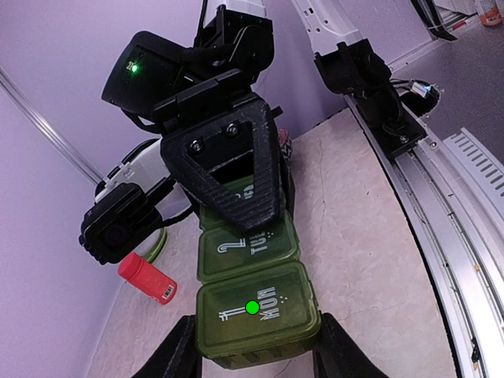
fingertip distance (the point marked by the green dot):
1.7 cm
